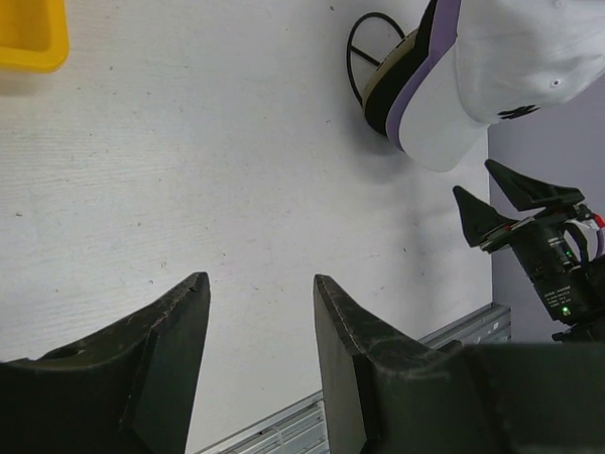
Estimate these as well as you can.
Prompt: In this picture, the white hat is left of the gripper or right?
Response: Right

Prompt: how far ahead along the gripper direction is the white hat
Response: 27.2 cm

